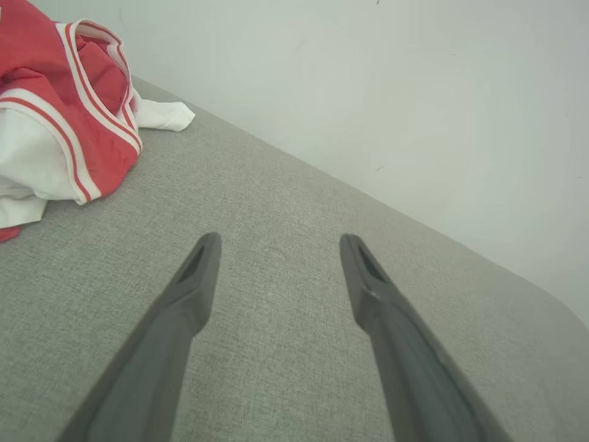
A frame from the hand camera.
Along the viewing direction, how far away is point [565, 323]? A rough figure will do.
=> Approximately 48 centimeters.
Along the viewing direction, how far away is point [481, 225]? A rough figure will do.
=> Approximately 74 centimeters.
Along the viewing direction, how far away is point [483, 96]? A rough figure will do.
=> Approximately 57 centimeters.
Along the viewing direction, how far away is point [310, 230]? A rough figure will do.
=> Approximately 31 centimeters.
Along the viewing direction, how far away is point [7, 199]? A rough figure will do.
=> Approximately 16 centimeters.
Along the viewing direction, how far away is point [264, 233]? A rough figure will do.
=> Approximately 27 centimeters.
